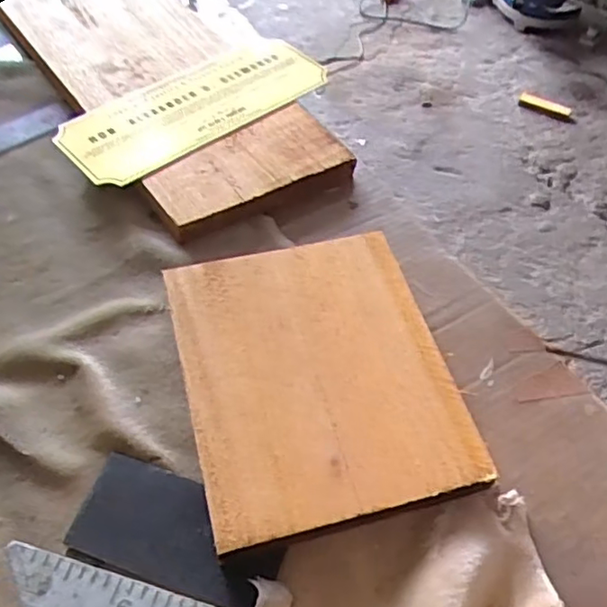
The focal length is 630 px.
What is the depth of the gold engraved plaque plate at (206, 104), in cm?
49.9
